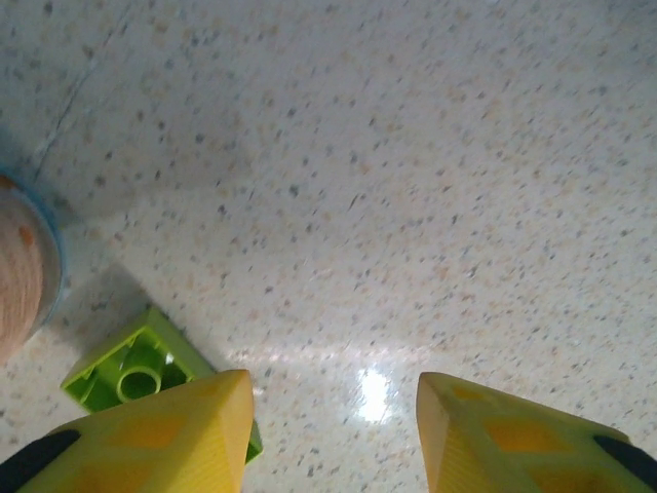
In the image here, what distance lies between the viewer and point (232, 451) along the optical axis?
0.078m

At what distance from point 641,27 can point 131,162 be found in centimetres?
23.3

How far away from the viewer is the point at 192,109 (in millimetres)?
139

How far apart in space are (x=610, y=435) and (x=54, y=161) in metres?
0.160

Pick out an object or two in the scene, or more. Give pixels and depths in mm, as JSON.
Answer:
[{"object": "round can", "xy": [18, 272], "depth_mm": 104}, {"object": "lime brick", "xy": [128, 378], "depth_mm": 133}]

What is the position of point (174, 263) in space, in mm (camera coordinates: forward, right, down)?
(146, -56, 6)

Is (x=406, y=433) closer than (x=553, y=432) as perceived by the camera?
No

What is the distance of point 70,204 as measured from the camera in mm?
133

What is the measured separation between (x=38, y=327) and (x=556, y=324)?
22.5 centimetres

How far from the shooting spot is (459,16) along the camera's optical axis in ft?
0.527

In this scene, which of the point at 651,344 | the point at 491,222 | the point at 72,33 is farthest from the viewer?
the point at 651,344

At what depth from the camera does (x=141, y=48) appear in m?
0.131

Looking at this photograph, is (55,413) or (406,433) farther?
(406,433)

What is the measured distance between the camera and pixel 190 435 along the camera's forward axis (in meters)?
0.062

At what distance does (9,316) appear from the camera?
100 mm

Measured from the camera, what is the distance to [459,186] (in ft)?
0.571

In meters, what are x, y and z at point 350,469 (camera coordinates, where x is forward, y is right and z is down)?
(0.183, 0.010, 0.103)

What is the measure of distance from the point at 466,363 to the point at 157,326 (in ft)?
0.460
